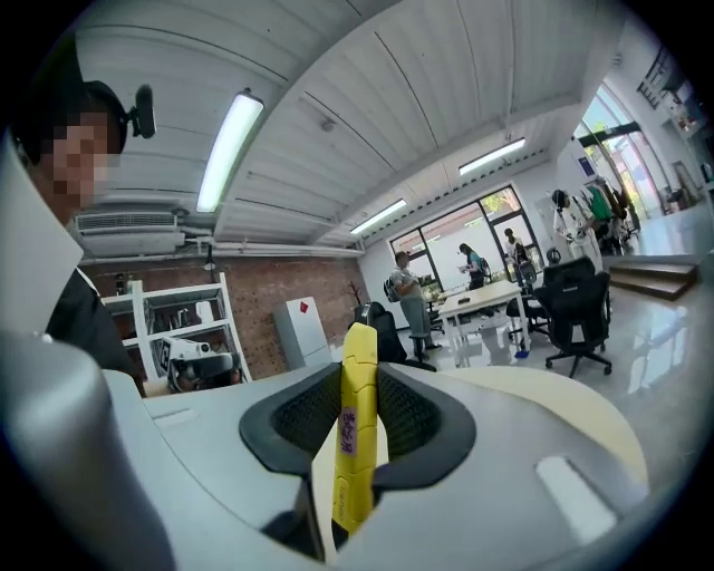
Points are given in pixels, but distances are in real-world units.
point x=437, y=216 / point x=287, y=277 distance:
4.0 m
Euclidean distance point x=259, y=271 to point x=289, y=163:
2.0 m
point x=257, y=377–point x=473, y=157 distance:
5.3 m
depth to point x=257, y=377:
2.2 m
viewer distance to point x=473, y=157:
2.3 m
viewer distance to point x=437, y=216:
4.1 m
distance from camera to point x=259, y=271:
2.8 m
